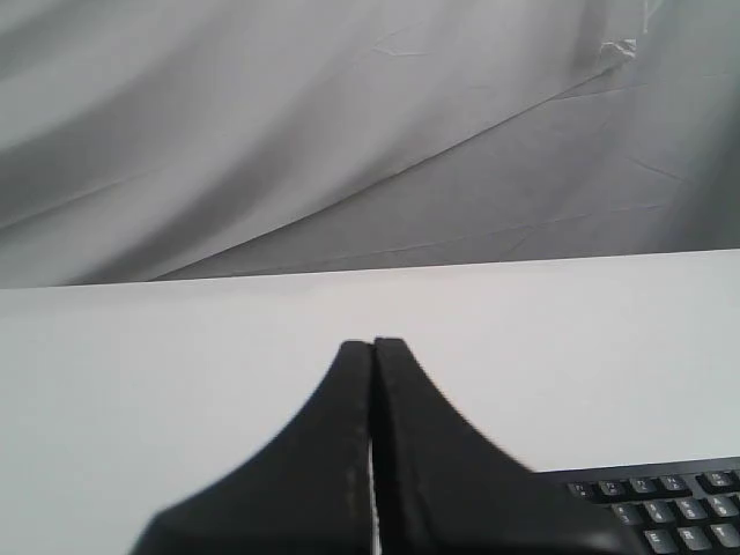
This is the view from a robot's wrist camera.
1. How far is the keyboard at (671, 509) located from the point at (140, 352)?
A: 11.8 centimetres
B: 55.2 centimetres
C: 33.0 centimetres
D: 19.7 centimetres
C
2. Which is nearer to the camera, would you say: the point at (523, 264) or the keyboard at (671, 509)?
A: the point at (523, 264)
B: the keyboard at (671, 509)
B
3. Could you estimate how far the point at (696, 258) is from the camera?
A: 16.3 centimetres
B: 42.5 centimetres
C: 26.3 centimetres
B
